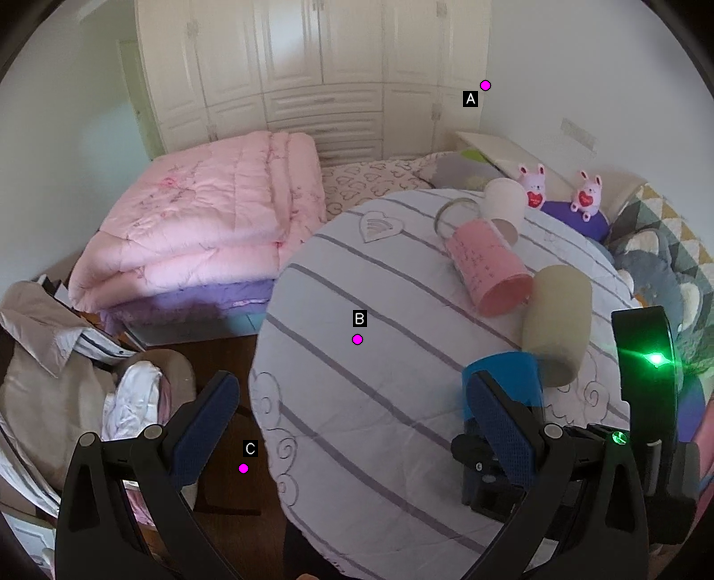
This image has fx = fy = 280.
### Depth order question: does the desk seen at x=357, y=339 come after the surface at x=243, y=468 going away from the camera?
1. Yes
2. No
2

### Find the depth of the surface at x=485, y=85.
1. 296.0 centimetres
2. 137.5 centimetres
2

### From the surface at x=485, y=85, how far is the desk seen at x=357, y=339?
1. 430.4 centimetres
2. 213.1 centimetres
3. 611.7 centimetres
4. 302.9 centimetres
2

